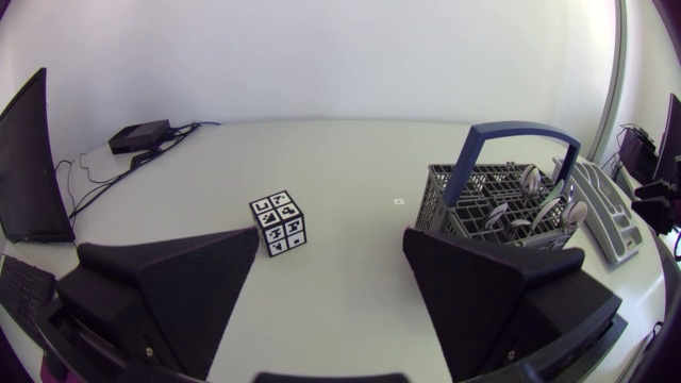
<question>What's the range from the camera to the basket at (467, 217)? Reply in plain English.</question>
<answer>Roughly 0.222 m.</answer>
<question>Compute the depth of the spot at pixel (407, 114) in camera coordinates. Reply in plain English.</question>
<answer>Approximately 0.728 m.</answer>
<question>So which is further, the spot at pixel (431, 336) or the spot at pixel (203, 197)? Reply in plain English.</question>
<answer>It would be the spot at pixel (203, 197).</answer>
